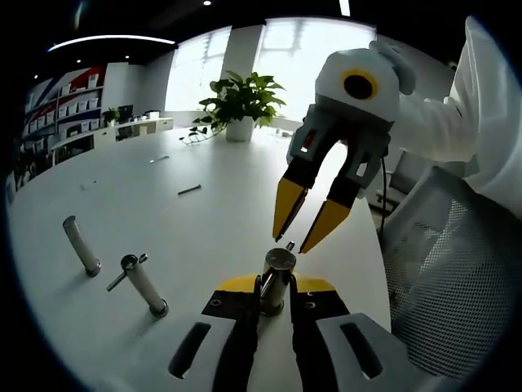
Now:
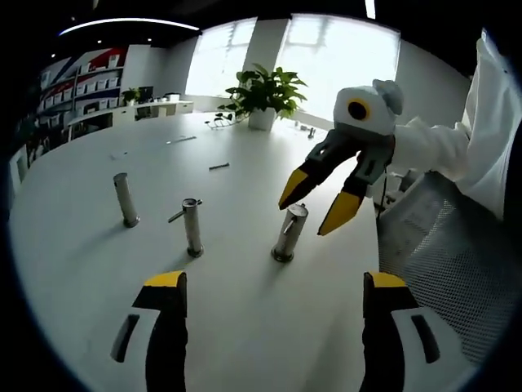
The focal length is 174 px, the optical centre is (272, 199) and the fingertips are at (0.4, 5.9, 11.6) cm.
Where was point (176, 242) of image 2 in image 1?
[135, 300]
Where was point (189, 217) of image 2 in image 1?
[135, 279]
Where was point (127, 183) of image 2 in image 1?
[78, 228]
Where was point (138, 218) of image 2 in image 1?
[99, 265]
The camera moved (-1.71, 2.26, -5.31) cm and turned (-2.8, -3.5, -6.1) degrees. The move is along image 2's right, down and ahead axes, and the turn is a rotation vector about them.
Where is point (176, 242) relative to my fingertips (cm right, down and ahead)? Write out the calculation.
Same point in image 1: (135, 300)
Lens distortion: too large to triangulate
Depth by eye ≈ 17.0 cm
Right of the camera ≈ -10.8 cm
Down from the camera ≈ 4.8 cm
From the fingertips = (right, down, depth) − fingertips = (-10.8, 4.8, 17.0) − (0.4, 5.9, 11.6) = (-11.2, -1.1, 5.4) cm
Would the fingertips close on that exact spot? no
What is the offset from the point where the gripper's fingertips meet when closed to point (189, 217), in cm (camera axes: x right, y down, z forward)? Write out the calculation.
Same point in image 1: (135, 279)
Lens distortion: too large to triangulate
Depth by eye ≈ 13.6 cm
Right of the camera ≈ -7.1 cm
Down from the camera ≈ 1.5 cm
From the fingertips = (right, down, depth) − fingertips = (-7.1, 1.5, 13.6) − (0.4, 5.9, 11.6) = (-7.5, -4.4, 2.0) cm
Would the fingertips close on that exact spot? no
